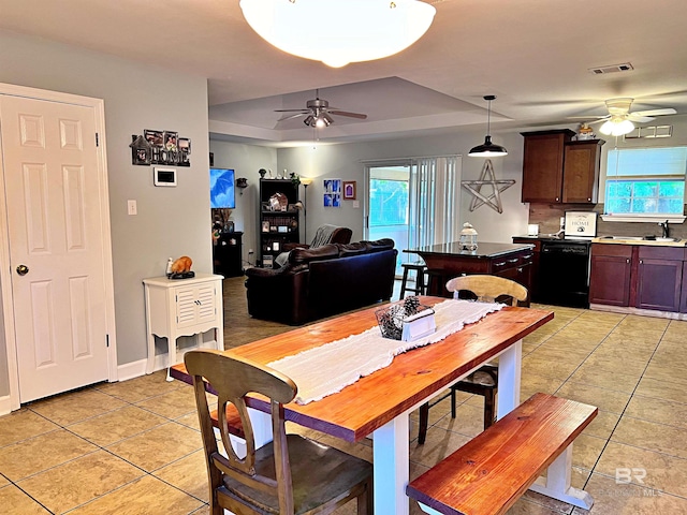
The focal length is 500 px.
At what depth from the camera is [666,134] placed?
6.18m

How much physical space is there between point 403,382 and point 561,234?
590 cm

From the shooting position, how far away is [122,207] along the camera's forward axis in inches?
146

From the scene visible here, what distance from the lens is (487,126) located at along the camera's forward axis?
6.65m

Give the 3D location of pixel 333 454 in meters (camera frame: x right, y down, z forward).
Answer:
(-0.04, 0.70, 1.77)

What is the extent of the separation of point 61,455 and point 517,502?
7.64ft

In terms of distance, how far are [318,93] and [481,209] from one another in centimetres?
305

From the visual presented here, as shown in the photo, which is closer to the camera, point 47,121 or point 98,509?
point 98,509

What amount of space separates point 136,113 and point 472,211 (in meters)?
5.33

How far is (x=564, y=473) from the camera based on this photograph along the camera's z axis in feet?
7.32

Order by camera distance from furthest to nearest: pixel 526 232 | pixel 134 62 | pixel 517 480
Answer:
pixel 526 232, pixel 134 62, pixel 517 480

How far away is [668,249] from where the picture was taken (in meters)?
5.66

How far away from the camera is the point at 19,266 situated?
316cm

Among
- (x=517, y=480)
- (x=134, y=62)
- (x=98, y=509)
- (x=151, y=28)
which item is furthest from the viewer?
(x=134, y=62)

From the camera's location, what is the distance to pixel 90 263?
139 inches

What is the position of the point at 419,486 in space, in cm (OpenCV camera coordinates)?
(24, 73, 157)

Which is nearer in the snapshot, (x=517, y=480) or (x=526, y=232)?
(x=517, y=480)

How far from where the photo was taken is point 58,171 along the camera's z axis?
10.8 ft

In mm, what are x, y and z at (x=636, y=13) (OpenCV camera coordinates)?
(1660, -1386, 2818)

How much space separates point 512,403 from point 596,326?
3.39 meters

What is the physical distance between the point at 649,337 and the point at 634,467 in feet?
9.54

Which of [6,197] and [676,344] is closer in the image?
[6,197]

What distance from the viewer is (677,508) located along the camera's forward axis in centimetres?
219
